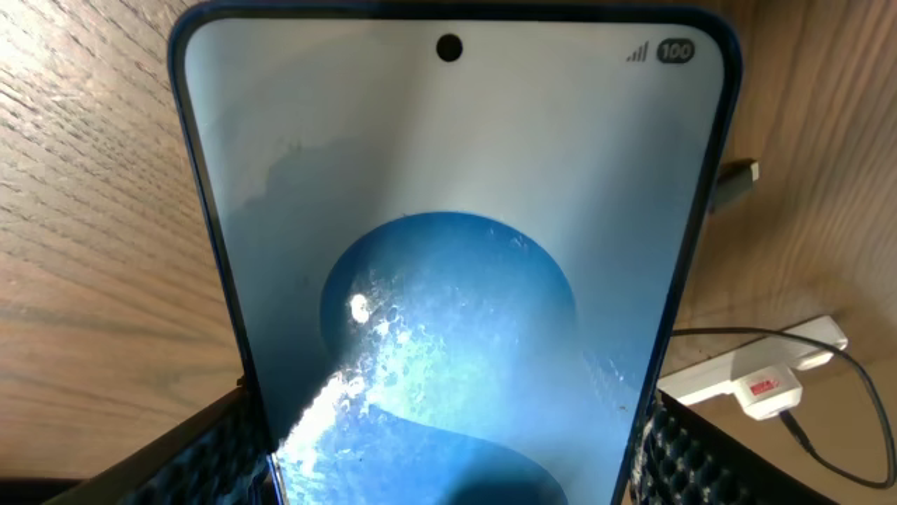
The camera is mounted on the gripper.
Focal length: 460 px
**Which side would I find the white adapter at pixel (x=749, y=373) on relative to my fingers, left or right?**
The answer is right.

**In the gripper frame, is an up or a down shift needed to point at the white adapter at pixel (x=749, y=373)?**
Shift down.

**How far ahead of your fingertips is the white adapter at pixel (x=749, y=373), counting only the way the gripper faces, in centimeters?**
Approx. 24.6 cm.

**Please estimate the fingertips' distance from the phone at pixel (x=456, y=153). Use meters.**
I estimate 0.056 m.

